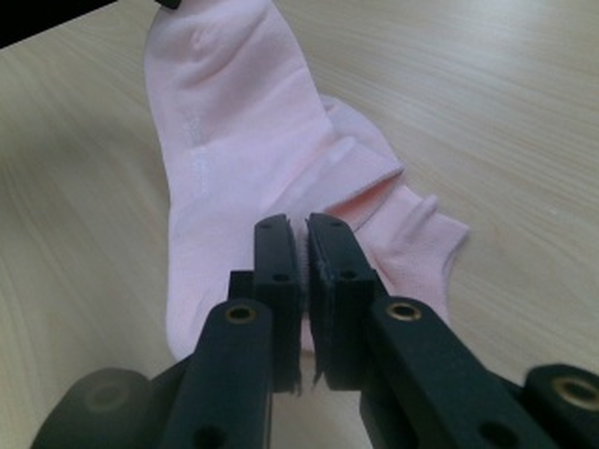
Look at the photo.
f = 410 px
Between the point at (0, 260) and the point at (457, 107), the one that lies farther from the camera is the point at (457, 107).
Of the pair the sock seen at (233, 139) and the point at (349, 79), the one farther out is the point at (349, 79).
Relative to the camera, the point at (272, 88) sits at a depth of 194 millimetres.
